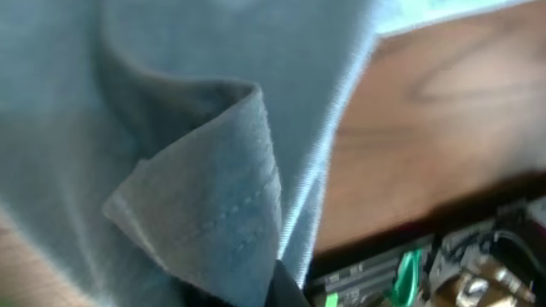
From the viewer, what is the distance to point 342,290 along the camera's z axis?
0.40 meters

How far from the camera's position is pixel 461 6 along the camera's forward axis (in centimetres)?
29.1

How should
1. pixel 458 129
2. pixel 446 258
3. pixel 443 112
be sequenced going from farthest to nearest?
1. pixel 446 258
2. pixel 458 129
3. pixel 443 112

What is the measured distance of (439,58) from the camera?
1.022 ft

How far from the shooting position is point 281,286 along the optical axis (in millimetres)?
78

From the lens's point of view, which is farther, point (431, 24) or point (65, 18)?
point (431, 24)

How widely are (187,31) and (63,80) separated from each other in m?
0.07

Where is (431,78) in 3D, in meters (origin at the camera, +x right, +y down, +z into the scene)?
(0.122, -0.059, 0.320)

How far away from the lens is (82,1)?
0.588 ft

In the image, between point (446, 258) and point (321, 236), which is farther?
point (446, 258)

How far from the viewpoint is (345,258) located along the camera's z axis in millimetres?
396

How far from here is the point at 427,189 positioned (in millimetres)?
407

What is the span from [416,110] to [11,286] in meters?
0.32

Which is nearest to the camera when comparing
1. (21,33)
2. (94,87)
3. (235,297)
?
(235,297)

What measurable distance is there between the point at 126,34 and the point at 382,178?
0.830ft

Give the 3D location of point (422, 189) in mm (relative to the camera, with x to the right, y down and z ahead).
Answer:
(144, 35, 403)

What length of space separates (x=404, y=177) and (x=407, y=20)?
15.4 centimetres

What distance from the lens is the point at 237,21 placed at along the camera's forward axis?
8.44 inches

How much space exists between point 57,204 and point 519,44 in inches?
14.35

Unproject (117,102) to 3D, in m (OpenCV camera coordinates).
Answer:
(-0.079, -0.026, 0.202)

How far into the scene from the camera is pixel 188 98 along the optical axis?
0.20 metres

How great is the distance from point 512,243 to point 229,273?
17.66 inches

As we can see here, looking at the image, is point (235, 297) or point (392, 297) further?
point (392, 297)
